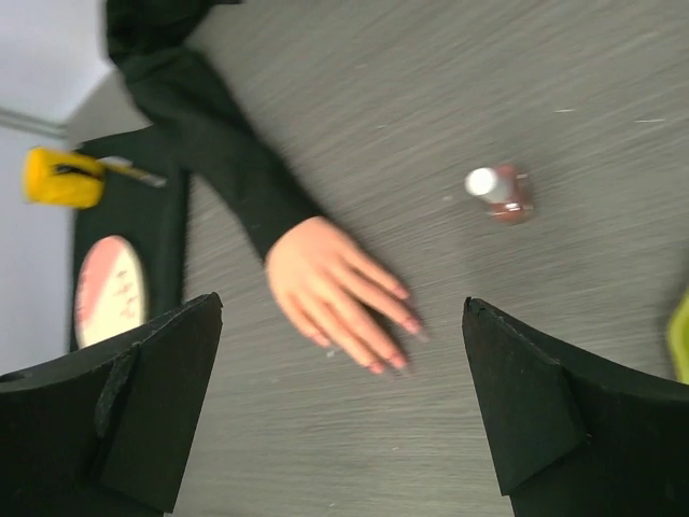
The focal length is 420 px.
### Spin the picture a full turn in its own plane. Which side of the black sleeve at (176, 88) is the white cap at (481, 180) on then, right or left?
(1) left
(2) right
2

### If the white cap at (481, 180) and the black sleeve at (176, 88) exchange spots in this image, where does the white cap at (481, 180) sit relative to the black sleeve at (176, 88), right or left?
(1) right
(2) left
2

### If someone viewed this photo upside down, would the black sleeve at (176, 88) look lower than the white cap at (481, 180) to them?
(1) yes
(2) no
1

